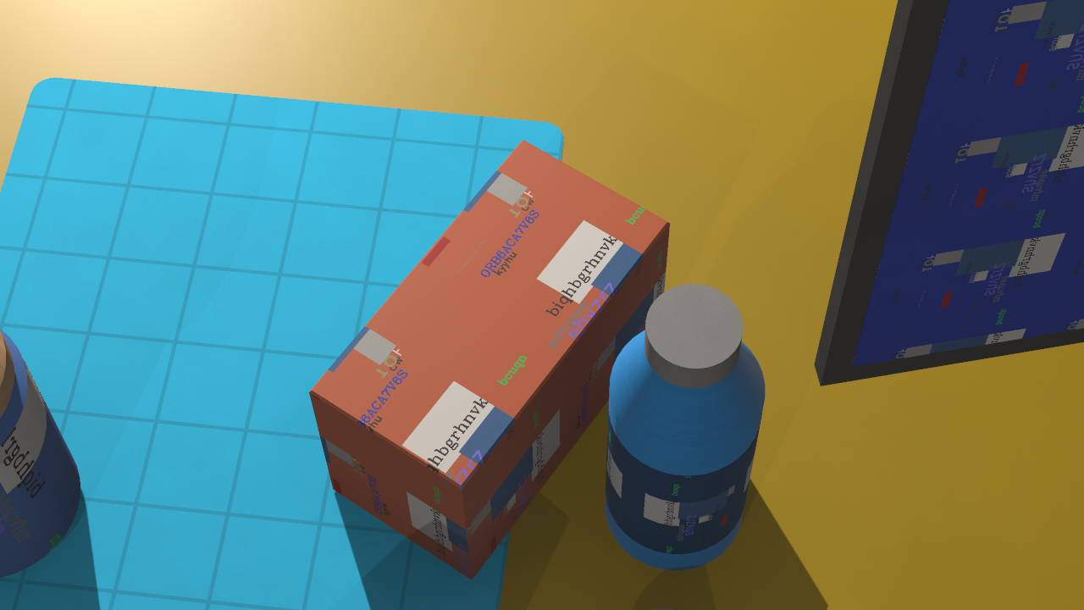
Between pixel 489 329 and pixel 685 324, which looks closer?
pixel 685 324

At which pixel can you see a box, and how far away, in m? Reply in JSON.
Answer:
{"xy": [490, 357], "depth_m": 0.657}

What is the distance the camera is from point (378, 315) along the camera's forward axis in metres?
0.665

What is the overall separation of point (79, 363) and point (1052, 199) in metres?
0.382

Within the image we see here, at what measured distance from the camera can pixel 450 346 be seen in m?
0.659

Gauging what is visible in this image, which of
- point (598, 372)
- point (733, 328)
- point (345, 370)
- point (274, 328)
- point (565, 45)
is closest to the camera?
point (733, 328)

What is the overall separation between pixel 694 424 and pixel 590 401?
0.105 meters

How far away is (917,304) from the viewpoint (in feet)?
1.921

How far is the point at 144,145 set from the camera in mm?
798

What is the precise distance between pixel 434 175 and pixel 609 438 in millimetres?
178

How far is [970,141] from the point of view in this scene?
512 millimetres

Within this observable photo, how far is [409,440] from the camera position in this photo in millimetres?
642

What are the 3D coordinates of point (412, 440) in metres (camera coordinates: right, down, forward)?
(-0.043, 0.045, 0.641)

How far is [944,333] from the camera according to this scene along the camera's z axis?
1.986ft

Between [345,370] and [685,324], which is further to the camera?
[345,370]

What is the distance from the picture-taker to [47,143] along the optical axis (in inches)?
31.47

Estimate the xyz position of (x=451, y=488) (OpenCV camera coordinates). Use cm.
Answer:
(-3.0, 6.0, 63.8)

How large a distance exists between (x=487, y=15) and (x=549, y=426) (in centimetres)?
22.3
